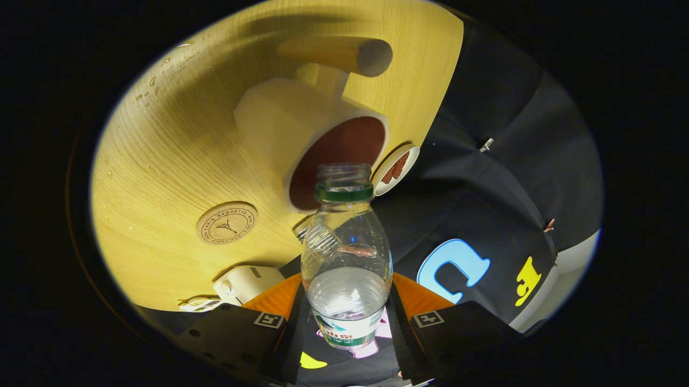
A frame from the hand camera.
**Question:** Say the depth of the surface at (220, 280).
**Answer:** Approximately 9.6 inches

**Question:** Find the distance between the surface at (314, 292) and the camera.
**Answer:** Approximately 3.7 inches

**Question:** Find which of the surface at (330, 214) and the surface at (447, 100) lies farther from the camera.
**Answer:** The surface at (447, 100)

